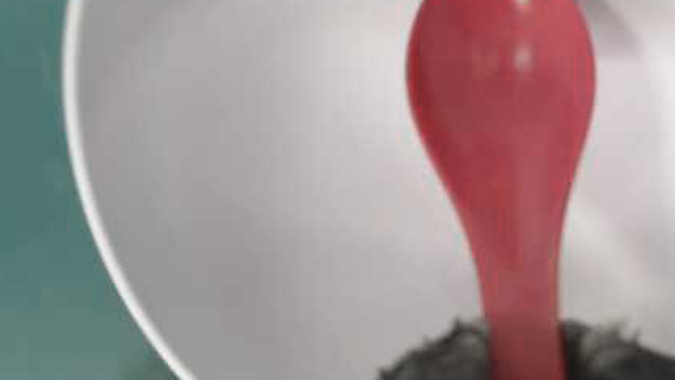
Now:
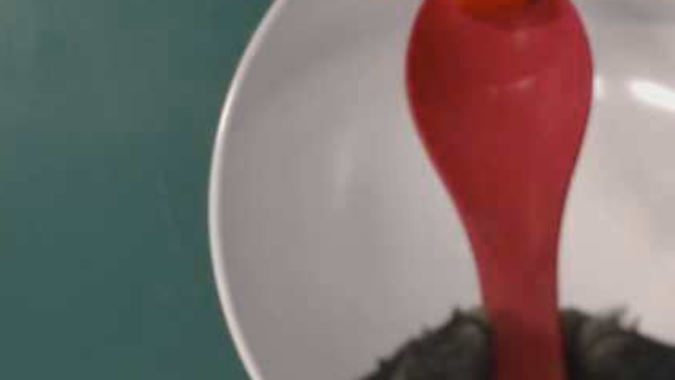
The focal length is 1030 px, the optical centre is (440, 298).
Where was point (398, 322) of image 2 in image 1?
[315, 230]
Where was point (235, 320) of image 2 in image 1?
[111, 260]
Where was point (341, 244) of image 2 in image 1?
[242, 147]
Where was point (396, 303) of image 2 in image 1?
[313, 208]
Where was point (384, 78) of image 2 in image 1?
out of view
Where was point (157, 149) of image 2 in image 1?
[33, 17]
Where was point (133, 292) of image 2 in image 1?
[25, 182]
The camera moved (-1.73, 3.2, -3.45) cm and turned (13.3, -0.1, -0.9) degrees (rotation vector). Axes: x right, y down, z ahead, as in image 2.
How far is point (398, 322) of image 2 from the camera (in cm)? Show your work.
Same point in image 1: (315, 230)
Lens distortion: small
Without the rotation = (315, 230) rotated by (-13.3, 0.1, 0.9) degrees = (315, 469)
Shift in y = 469 - 322 = 147 px
Pixels from centre = 469 - 298 = 171 px
Depth = (focal length * move down - pixels from centre * move ahead) / shift = (1030 * 3.2 - 171 * (-3.45)) / 147 = (3296 - (-589.95)) / 147 = 3885.95 / 147 = 26.4 cm
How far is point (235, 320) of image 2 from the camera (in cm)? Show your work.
Same point in image 1: (111, 260)
Lens distortion: small
Without the rotation = (111, 260) rotated by (-13.3, 0.1, 0.9) degrees = (106, 496)
Shift in y = 496 - 320 = 176 px
Pixels from centre = 496 - 298 = 198 px
Depth = (focal length * move down - pixels from centre * move ahead) / shift = (1030 * 3.2 - 198 * (-3.45)) / 176 = (3296 - (-683.1)) / 176 = 3979.1 / 176 = 22.6 cm
